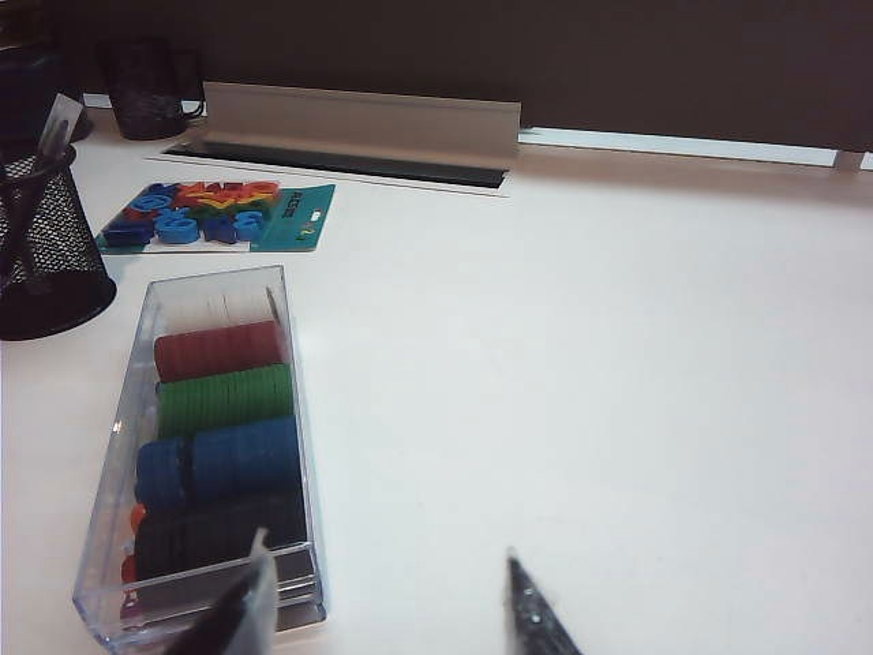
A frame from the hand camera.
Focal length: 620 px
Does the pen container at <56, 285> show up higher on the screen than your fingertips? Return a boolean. true
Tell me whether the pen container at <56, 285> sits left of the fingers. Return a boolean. true
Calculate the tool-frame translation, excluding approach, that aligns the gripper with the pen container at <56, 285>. 23.4 cm to the left, then 9.7 cm down
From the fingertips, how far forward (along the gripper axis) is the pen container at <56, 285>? 27.1 cm
